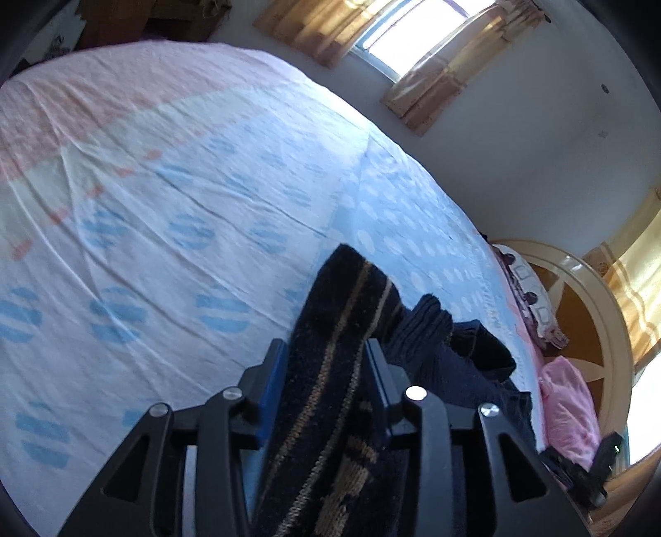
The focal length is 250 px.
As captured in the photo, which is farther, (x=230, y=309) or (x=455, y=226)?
(x=455, y=226)

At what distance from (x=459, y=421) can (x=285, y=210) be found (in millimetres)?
191

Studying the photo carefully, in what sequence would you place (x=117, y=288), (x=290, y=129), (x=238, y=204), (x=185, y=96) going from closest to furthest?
(x=117, y=288), (x=238, y=204), (x=185, y=96), (x=290, y=129)

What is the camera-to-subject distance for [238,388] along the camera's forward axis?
78 mm

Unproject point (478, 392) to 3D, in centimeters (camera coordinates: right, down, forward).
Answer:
(15.2, 10.8, 19.5)

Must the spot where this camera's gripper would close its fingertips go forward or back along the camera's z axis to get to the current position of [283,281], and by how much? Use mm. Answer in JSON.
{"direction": "forward", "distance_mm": 32}

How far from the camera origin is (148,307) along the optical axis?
3.89 inches

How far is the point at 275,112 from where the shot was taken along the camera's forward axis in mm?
323

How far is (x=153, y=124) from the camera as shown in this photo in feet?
0.506

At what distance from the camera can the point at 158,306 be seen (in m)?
0.103

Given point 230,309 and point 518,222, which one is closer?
point 230,309

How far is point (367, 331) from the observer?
0.147 metres

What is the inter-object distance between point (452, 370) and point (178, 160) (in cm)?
28.3

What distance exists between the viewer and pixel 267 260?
165mm

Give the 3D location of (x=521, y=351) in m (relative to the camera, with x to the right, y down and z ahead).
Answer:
(0.573, 0.201, 0.539)

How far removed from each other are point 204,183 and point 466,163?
2.163 meters

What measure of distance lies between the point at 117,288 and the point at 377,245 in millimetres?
244

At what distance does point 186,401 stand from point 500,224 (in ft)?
7.298

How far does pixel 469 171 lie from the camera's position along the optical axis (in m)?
1.703

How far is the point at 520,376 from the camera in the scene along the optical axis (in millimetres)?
431

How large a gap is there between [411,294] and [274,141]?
236 mm

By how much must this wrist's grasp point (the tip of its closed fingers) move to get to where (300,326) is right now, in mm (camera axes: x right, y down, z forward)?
(-12, -10, 8)

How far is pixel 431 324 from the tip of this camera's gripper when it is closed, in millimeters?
83

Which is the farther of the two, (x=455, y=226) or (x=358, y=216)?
(x=455, y=226)

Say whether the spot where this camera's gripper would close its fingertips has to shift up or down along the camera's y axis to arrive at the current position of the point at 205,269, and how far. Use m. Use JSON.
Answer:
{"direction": "up", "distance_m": 0.042}

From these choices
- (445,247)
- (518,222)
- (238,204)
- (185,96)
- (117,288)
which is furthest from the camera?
(518,222)

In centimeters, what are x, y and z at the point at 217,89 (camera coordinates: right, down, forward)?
(-14.7, -26.9, 25.4)
